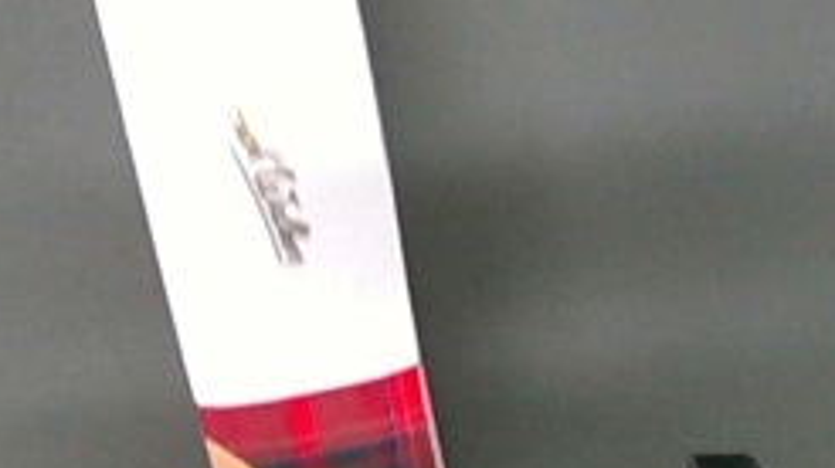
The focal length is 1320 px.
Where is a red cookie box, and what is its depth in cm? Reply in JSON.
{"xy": [293, 334], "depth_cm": 22.0}
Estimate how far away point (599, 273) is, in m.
0.31
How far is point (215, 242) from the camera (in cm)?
21.7
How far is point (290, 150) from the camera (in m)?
0.21
